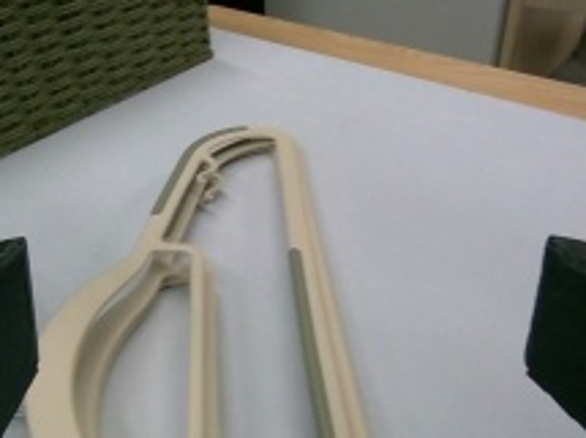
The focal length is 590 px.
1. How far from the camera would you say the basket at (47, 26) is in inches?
16.3 inches
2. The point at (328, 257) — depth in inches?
12.8 inches
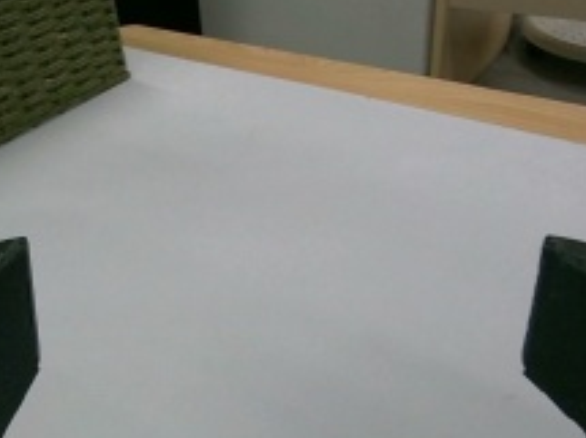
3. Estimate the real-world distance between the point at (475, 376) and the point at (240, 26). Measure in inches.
65.1 inches
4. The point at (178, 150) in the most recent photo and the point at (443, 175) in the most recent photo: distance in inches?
7.5 inches
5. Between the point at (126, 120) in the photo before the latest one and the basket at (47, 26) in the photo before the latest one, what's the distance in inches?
3.6 inches
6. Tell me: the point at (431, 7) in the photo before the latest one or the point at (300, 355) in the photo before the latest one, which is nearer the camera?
the point at (300, 355) in the photo before the latest one
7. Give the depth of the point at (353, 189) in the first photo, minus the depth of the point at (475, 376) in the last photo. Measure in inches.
4.2 inches
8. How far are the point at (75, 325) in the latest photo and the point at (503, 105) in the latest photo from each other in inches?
15.0 inches
